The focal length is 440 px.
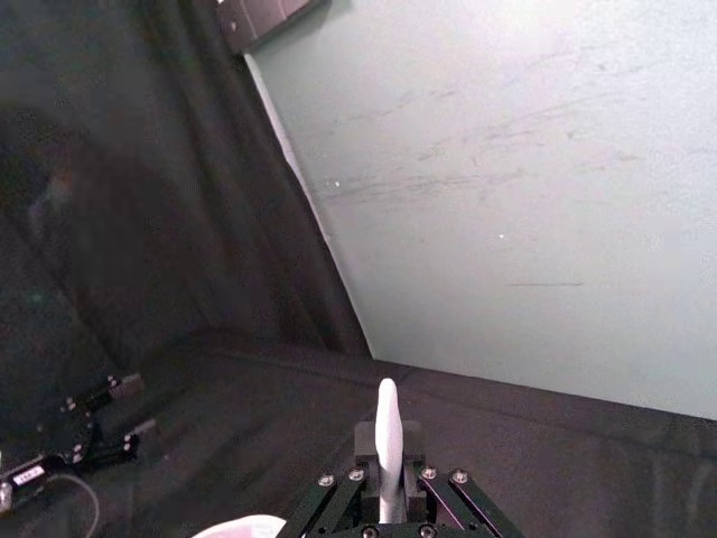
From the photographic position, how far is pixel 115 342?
2.895 feet

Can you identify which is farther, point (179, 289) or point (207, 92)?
point (179, 289)

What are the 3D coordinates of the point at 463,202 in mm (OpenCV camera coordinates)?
(178, -114, 746)

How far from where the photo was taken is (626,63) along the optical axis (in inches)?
20.47

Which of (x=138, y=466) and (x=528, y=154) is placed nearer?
(x=138, y=466)

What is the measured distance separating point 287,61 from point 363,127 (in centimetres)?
20.4

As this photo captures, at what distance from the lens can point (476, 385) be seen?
18.09 inches

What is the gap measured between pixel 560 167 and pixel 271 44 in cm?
58.0

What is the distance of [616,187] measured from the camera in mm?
590

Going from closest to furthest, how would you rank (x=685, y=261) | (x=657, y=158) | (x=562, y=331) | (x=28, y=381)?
(x=657, y=158)
(x=685, y=261)
(x=562, y=331)
(x=28, y=381)

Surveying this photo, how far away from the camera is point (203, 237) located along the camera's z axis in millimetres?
929

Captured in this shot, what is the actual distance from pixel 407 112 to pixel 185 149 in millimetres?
452

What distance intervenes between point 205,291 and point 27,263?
0.319 m

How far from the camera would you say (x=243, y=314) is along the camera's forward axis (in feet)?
3.278

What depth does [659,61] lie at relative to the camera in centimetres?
50.0

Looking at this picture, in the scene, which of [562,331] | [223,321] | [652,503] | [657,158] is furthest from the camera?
[223,321]

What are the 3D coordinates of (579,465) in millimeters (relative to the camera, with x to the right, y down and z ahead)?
(174, 154, 343)

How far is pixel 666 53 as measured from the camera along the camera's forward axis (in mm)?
494

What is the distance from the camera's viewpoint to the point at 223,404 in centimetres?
61.5

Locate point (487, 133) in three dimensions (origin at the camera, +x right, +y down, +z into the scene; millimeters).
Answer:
(196, -205, 664)

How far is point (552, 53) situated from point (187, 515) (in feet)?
2.248

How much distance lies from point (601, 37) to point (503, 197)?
9.72 inches

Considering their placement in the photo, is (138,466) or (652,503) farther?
(138,466)
